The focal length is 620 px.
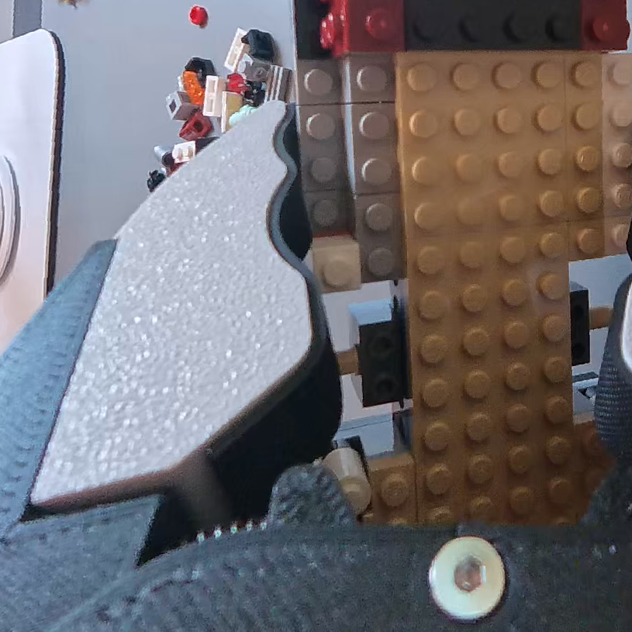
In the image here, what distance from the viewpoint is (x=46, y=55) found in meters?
0.38

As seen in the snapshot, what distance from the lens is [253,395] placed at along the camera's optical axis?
0.08m

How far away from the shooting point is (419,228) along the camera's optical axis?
10.6cm

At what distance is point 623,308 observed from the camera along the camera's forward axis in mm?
74

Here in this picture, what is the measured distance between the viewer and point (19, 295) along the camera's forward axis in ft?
1.40

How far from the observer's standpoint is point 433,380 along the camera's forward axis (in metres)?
0.12

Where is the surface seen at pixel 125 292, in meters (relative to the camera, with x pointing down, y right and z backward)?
(-0.005, -0.023, -0.091)

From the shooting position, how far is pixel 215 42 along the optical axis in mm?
258

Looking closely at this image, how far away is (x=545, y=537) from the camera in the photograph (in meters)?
0.06

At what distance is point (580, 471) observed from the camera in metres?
0.12
